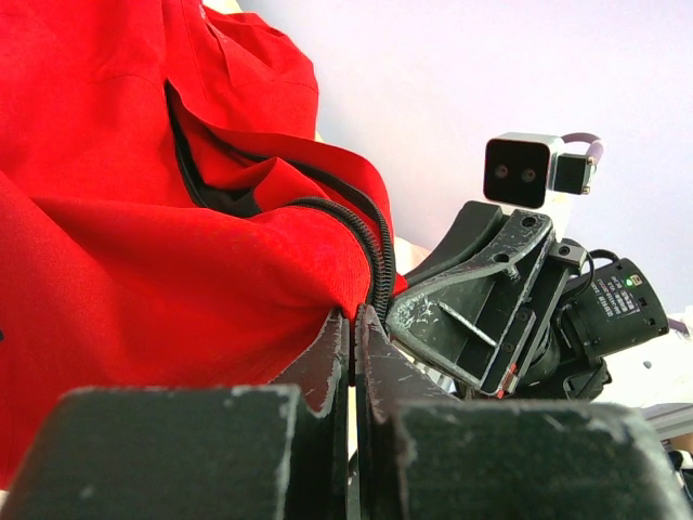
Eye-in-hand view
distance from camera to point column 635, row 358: 352 millimetres
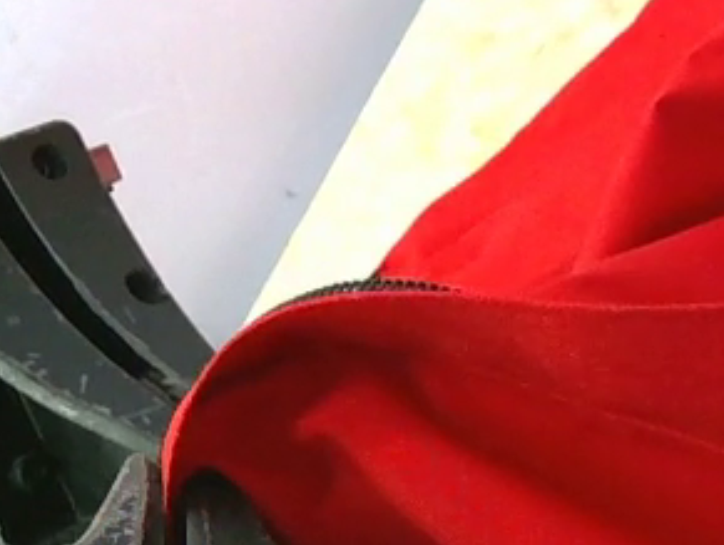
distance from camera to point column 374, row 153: 670 millimetres
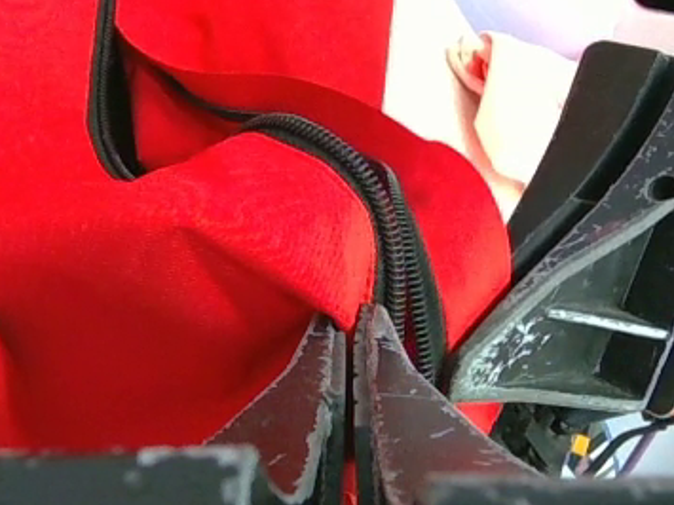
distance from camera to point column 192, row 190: 141 millimetres
